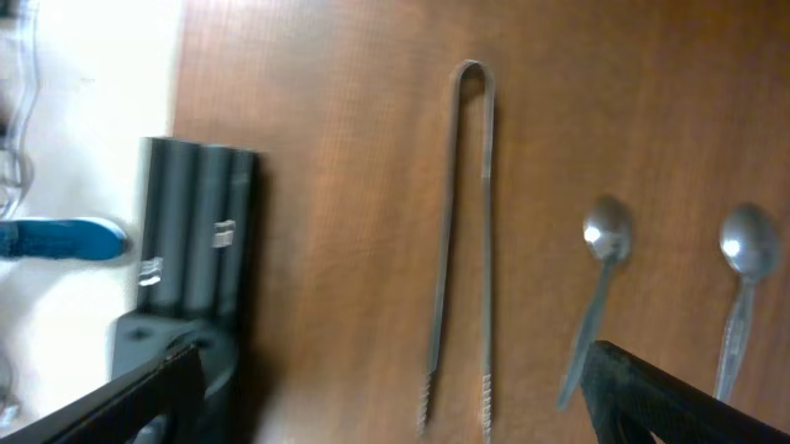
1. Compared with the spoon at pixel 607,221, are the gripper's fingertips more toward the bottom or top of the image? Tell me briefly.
The gripper's fingertips are nearer the bottom of the image than the spoon at pixel 607,221.
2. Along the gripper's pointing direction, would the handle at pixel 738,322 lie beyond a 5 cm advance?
yes
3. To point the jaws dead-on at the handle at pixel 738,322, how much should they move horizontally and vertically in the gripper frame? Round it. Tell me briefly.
Go 21 cm right and 9 cm down.
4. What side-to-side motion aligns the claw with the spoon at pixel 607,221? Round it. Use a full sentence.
To line the gripper up with the spoon at pixel 607,221, it needs to move 13 cm right.
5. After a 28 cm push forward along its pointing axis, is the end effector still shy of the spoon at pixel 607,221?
no
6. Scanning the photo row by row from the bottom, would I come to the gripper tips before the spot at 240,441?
No.
